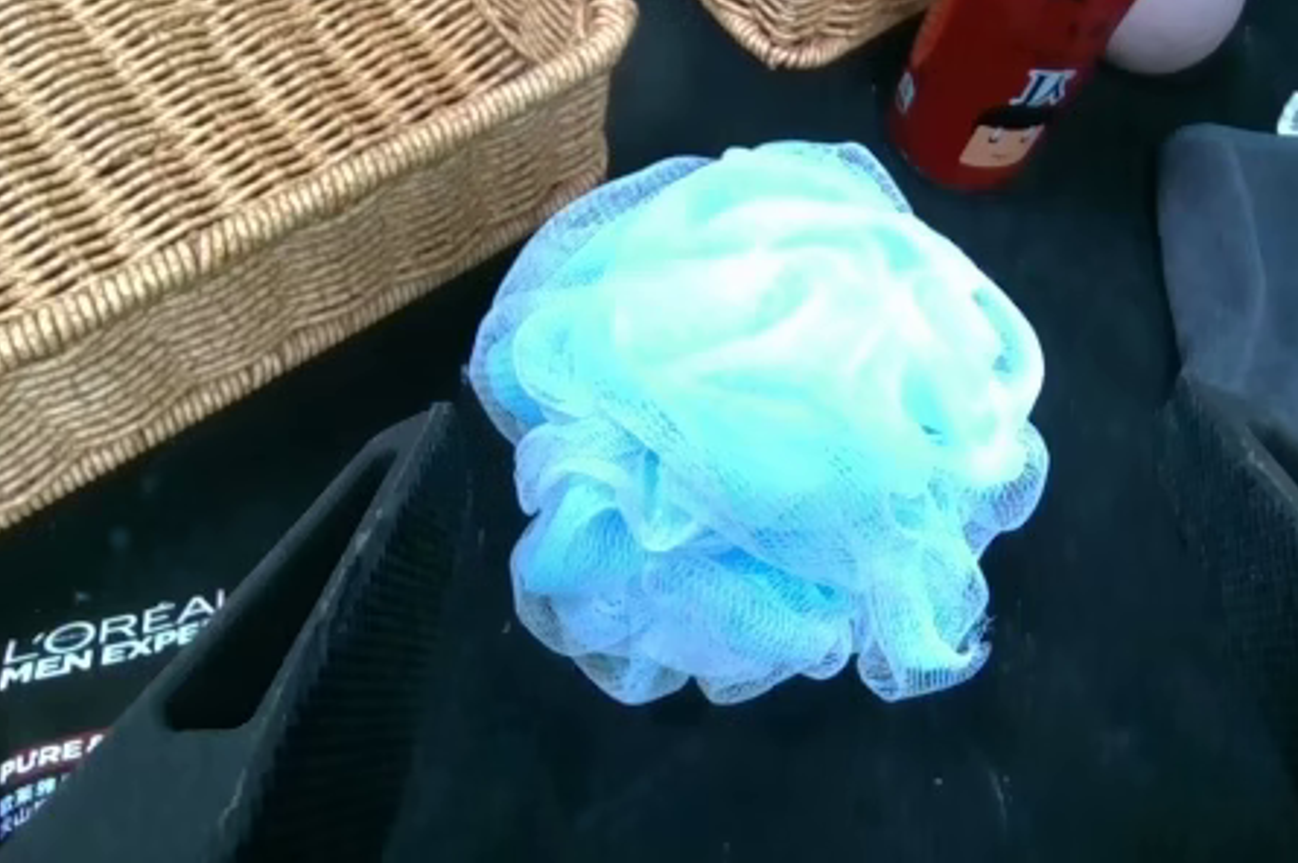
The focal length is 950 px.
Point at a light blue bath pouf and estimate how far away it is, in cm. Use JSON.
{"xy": [756, 415], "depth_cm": 19.2}
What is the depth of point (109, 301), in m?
0.205
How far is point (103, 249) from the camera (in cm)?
27.1
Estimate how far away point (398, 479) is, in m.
0.100
